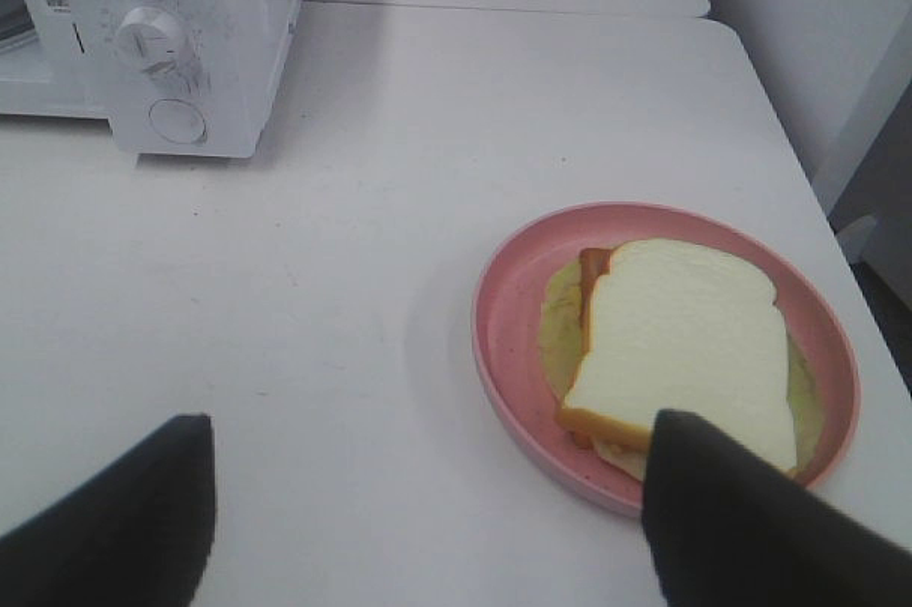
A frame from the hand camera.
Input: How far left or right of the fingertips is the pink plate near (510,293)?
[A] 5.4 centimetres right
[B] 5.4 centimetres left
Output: A
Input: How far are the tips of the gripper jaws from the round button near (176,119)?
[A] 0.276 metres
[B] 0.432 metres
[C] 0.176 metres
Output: B
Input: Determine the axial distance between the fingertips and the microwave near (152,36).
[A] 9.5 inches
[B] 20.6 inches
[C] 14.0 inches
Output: C
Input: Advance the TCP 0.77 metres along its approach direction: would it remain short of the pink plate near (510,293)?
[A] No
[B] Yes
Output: A
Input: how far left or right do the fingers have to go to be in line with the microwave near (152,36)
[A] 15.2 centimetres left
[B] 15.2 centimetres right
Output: A
